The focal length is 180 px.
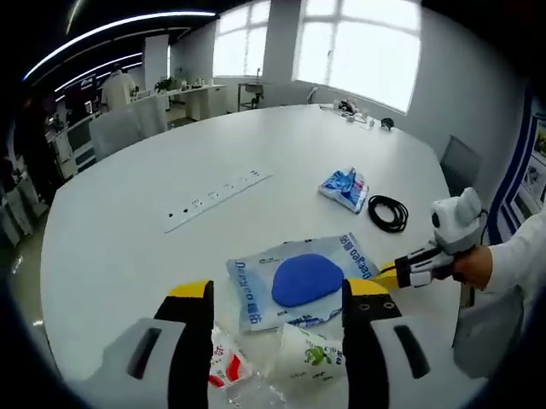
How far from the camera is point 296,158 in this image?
0.529 m

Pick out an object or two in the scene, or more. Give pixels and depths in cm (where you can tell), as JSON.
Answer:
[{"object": "tipped paper cup", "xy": [311, 358]}, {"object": "crushed water bottle", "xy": [257, 394]}, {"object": "coiled black cable", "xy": [388, 213]}, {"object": "white table", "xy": [127, 230], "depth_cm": 26.6}, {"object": "white power strip", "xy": [217, 200], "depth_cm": 35.9}, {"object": "blue packet", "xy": [345, 189], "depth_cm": 39.4}]

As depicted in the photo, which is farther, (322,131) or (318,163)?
(322,131)

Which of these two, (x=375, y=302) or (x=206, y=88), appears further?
(x=206, y=88)

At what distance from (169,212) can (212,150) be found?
0.282 m

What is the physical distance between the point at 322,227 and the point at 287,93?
151.1 centimetres

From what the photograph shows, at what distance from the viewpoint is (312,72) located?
208.4 centimetres

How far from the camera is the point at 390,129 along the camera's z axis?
1.173 metres

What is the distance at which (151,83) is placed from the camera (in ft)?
10.652

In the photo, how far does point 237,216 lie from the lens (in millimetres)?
332

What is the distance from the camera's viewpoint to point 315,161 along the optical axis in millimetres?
530

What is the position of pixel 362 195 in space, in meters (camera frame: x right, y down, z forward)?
(0.208, -0.019, 0.414)

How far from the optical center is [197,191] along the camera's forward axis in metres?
0.374

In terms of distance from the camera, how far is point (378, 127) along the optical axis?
3.738ft

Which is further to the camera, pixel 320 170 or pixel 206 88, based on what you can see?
pixel 206 88

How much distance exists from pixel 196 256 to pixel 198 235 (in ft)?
0.143

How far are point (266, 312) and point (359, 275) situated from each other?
148 mm

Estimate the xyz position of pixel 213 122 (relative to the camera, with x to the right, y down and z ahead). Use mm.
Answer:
(-310, -389, 763)
